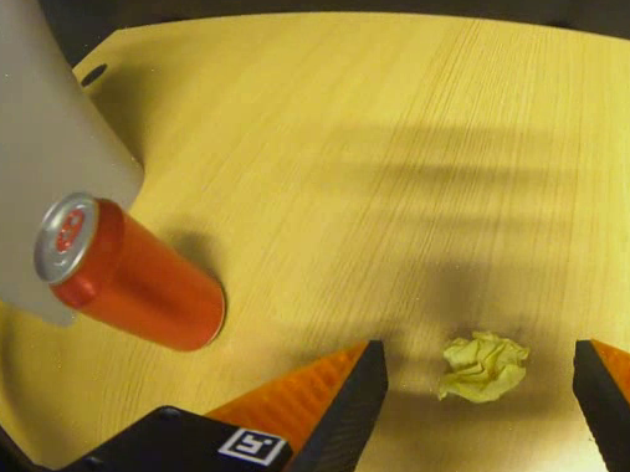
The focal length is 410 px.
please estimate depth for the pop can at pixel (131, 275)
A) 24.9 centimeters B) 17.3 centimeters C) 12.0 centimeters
B
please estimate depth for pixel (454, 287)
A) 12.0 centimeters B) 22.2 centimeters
B
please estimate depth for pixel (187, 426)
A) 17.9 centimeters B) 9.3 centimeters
B
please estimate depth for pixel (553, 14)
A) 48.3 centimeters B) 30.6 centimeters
B
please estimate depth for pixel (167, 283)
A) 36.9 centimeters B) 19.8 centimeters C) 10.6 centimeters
B
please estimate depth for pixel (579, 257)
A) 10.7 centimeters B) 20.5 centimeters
B
